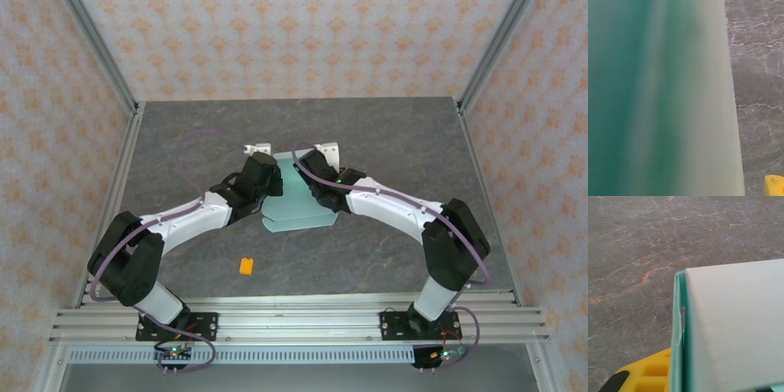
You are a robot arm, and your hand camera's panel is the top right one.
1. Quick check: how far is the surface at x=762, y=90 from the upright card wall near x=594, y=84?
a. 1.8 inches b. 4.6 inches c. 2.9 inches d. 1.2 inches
b
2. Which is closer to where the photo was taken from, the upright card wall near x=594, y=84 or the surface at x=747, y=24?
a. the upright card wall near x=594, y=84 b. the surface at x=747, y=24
a
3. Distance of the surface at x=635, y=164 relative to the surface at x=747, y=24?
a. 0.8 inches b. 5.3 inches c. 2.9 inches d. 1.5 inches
b
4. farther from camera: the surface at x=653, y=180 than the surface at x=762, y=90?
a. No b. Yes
a
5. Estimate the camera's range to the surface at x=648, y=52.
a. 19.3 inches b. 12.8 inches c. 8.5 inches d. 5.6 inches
c
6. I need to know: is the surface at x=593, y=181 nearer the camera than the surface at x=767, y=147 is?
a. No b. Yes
b
